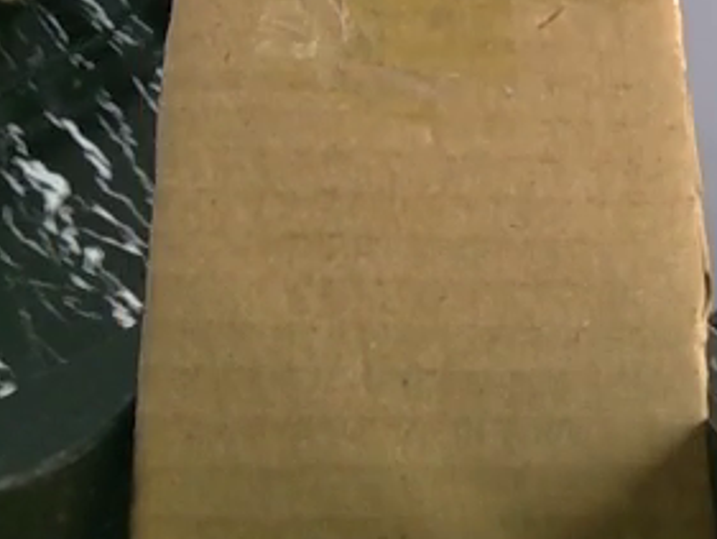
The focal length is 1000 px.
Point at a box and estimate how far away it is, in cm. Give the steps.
Location: (424, 504)
Edges: (151, 264), (705, 264)
Apparent span = 705 - 151 = 554 px
Real span ≈ 5.0 cm
Distance from the camera = focal length · real span / apparent span = 1000 · 5.0 / 554 = 9.0 cm
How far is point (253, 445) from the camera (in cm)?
8.3
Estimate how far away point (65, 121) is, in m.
0.74
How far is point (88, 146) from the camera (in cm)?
73.9
